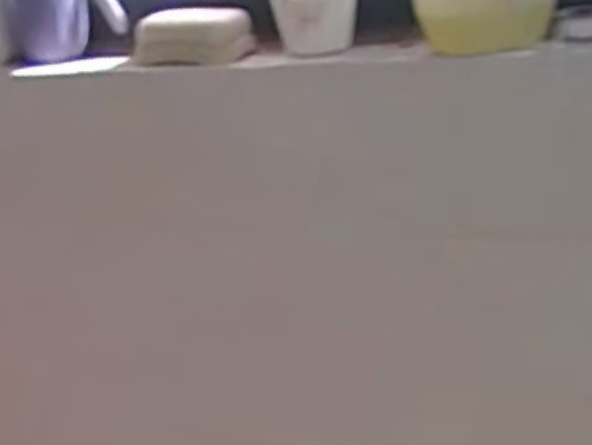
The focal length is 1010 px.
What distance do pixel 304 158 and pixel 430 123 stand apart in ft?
0.463

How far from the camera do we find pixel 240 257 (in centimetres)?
116.4

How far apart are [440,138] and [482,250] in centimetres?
12.2

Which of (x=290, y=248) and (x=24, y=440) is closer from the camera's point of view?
(x=290, y=248)

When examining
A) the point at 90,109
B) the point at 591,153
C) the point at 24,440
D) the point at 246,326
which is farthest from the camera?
the point at 24,440

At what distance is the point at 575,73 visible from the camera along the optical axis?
91.5 cm

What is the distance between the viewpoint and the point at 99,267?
1.249m

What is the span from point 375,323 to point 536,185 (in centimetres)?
26.2

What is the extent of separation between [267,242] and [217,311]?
0.475 feet

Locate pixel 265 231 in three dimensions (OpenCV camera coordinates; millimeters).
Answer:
(-34, 10, 1135)

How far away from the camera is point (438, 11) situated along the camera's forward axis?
979 mm

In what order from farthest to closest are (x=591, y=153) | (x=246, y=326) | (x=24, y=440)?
(x=24, y=440)
(x=246, y=326)
(x=591, y=153)

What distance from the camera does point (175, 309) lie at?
1.250 m

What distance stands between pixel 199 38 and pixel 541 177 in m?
0.365

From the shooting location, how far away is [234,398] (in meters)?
1.307

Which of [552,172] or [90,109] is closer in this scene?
[552,172]

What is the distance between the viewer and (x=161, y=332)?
128.9 cm

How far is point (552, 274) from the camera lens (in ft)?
3.379

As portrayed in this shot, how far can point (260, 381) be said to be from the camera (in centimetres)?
127.4

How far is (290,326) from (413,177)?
0.876ft

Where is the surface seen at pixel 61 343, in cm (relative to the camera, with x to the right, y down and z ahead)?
(-31.1, 16.1, 134.5)

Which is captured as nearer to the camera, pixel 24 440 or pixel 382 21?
pixel 382 21

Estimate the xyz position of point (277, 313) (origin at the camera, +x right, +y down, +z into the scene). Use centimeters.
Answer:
(-2.2, 10.8, 120.6)
